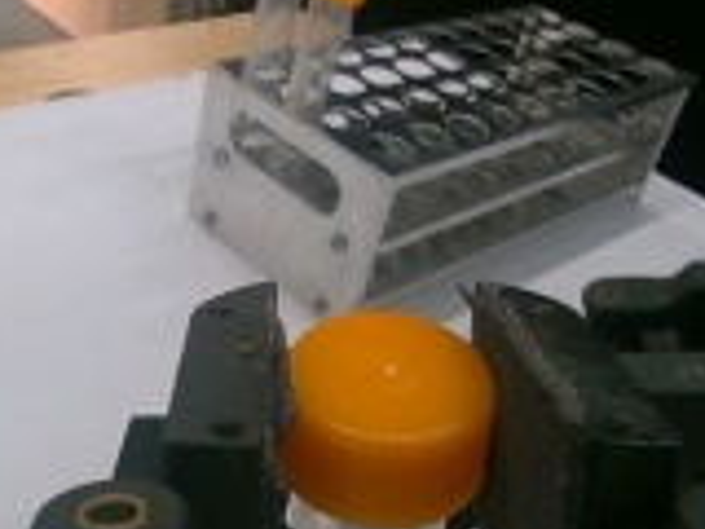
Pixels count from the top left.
> distance from the orange-capped tube at <372, 465> to the spot at <306, 152>, in centimeters?
approx 29.3 centimetres
> If I'm looking through this camera, how far away is the orange-capped tube at <372, 465>, in centimeters?
Roughly 8.9 centimetres from the viewpoint.
> Can you tell if the spot at <689, 412> is more than 8.3 centimetres away from the camera? Return a boolean.
True
> What's the as-the-crow-flies distance from the spot at <570, 363> to the spot at <535, 33>, in centimeters?
Best guess: 45.5 centimetres.
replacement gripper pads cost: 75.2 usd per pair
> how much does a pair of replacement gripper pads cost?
75.2 usd
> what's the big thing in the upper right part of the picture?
it's a rack with rows of round holes for holding tubes.
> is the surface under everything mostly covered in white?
yes, most of the surface is white.
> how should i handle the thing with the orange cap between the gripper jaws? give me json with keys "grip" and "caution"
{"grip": "hold it firmly by the sides of the cap and keep it upright", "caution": "don't squeeze too hard or twist, or the cap could crack or come loose"}
